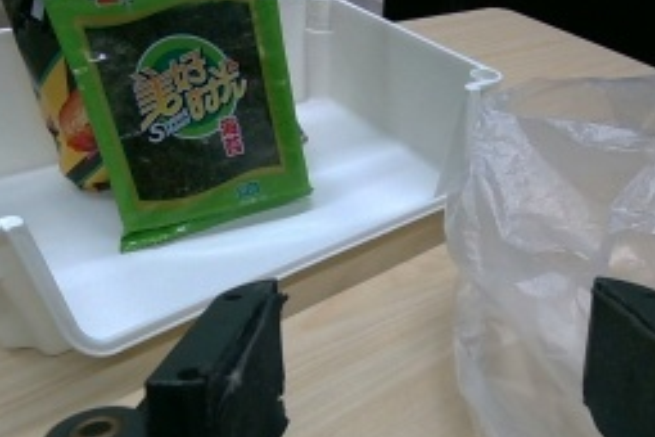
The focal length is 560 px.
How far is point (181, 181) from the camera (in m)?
0.299
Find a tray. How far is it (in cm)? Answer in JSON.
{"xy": [6, 237], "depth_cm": 18.9}
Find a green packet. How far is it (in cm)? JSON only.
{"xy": [168, 32], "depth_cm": 27.1}
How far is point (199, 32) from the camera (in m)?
0.278
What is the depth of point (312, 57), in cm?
44.0
